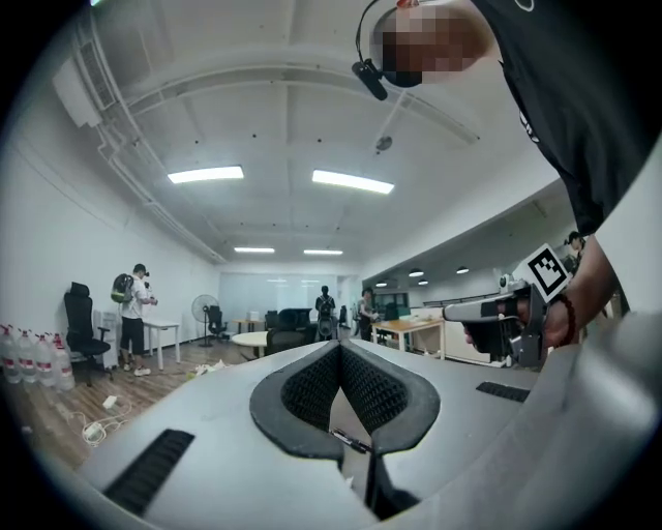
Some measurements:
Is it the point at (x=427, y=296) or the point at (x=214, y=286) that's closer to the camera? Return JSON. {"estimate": "point at (x=214, y=286)"}
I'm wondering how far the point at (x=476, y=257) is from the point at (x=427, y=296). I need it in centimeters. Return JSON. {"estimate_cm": 359}
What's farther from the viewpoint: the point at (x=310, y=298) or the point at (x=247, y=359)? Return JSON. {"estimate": "point at (x=310, y=298)"}
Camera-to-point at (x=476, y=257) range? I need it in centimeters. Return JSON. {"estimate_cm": 492}
